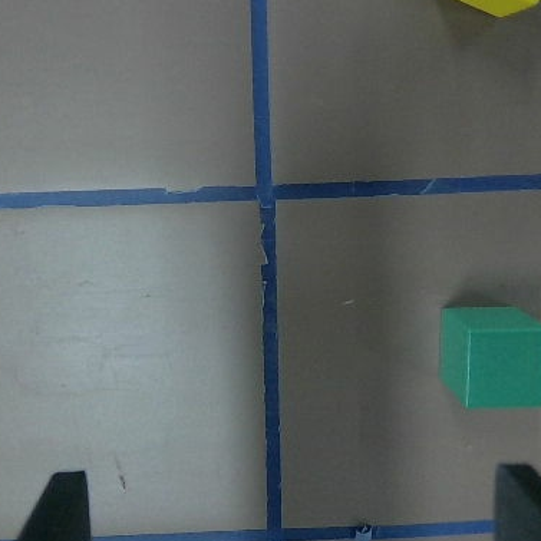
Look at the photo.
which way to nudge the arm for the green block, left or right Hmm, right.
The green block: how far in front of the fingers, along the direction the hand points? 230 millimeters or so.
